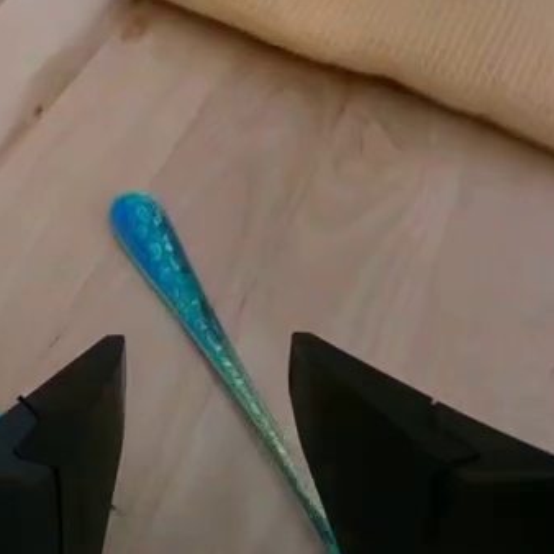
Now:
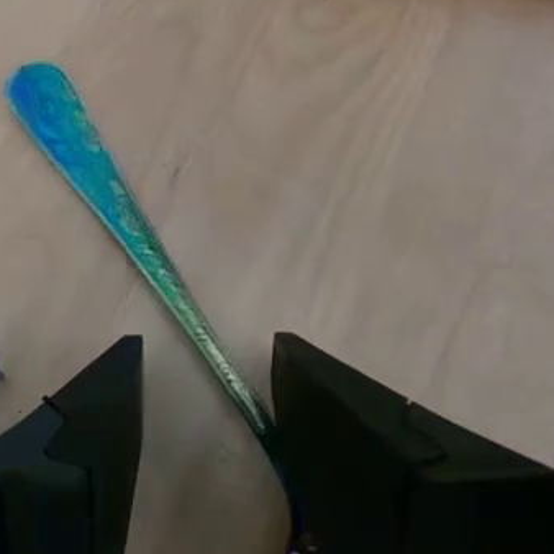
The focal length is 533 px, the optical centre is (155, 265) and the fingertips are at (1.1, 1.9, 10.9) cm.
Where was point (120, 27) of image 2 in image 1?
[196, 166]
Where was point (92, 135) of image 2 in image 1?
[180, 257]
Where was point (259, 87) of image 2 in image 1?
[309, 230]
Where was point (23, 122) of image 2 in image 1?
[123, 243]
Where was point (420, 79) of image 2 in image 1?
[438, 230]
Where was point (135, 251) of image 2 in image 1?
[219, 364]
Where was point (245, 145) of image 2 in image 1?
[298, 280]
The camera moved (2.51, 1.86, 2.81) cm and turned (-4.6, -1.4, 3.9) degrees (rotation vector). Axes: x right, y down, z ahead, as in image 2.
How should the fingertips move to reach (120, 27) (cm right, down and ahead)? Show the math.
Match in image 1: (196, 166)
Lens distortion: small
Corrected for the turn = (196, 166) rotated by (4.6, 1.4, -3.9) degrees = (202, 118)
Parallax in y = 118 - 27 = 91 px
Pixels from centre = 118 - 265 = -147 px
Depth = (focal length * move down - pixels from centre * move ahead) / parallax = (533 * 1.86 - (-147) * 2.81) / 91 = (991.38 - (-413.07)) / 91 = 1404.45 / 91 = 15.4 cm
Right of the camera = (x - centre x) * depth / focal length = (120 - 155) * 15.4 / 533 = -1.0 cm
Down from the camera = (y - centre y) * depth / focal length = (27 - 265) * 15.4 / 533 = -6.9 cm
From the fingertips = (right, down, depth) - fingertips = (-1.0, -6.9, 15.4) - (1.1, 1.9, 10.9) = (-2.1, -8.8, 4.5) cm
Between the fingers? no
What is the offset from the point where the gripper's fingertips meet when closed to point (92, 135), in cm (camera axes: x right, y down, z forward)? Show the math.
Match in image 1: (180, 257)
Lens distortion: small
Corrected for the turn = (180, 257) rotated by (4.6, 1.4, -3.9) degrees = (191, 212)
Parallax in x = 191 - 92 = 99 px
Pixels from centre = 191 - 155 = 36 px
Depth = (focal length * move right - pixels from centre * move ahead) / parallax = (533 * 2.51 - 36 * 2.81) / 99 = (1337.83 - 101.16) / 99 = 1236.67 / 99 = 12.5 cm
Right of the camera = (x - centre x) * depth / focal length = (92 - 155) * 12.5 / 533 = -1.5 cm
Down from the camera = (y - centre y) * depth / focal length = (135 - 265) * 12.5 / 533 = -3.0 cm
From the fingertips = (right, down, depth) - fingertips = (-1.5, -3.0, 12.5) - (1.1, 1.9, 10.9) = (-2.6, -4.9, 1.6) cm
Between the fingers? no
